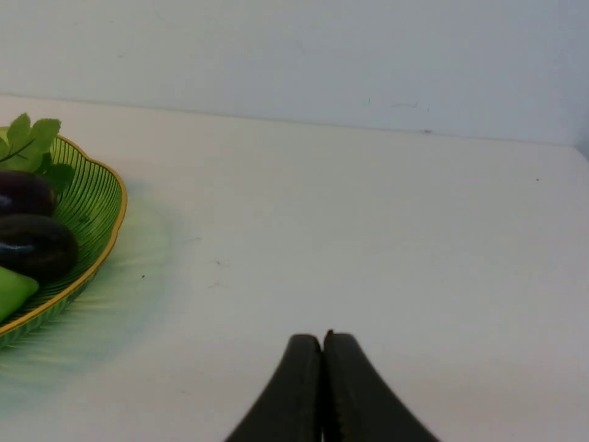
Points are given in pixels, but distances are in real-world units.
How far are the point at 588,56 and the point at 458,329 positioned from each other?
0.35 metres

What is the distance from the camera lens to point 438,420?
286mm

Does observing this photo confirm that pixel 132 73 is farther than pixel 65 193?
Yes

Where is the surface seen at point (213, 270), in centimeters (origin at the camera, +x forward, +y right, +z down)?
(37.2, -5.4, 3.3)

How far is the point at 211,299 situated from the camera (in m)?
0.35

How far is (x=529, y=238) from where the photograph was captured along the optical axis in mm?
437

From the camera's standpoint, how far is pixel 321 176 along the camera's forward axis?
1.619 ft

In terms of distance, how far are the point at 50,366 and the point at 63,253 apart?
66 mm

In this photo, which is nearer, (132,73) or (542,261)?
(542,261)

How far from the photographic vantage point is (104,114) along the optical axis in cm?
55.6

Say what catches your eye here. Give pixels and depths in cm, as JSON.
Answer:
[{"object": "plate", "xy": [96, 202], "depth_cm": 37.5}]

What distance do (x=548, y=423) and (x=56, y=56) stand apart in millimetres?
514

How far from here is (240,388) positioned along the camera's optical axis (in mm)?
292

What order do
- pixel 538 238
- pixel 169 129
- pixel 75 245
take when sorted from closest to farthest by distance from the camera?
pixel 75 245 < pixel 538 238 < pixel 169 129

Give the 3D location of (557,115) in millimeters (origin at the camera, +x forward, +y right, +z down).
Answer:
(578, 273, -109)

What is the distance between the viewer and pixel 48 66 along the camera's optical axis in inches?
21.62

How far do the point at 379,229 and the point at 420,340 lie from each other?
118mm

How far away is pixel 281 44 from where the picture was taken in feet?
1.75
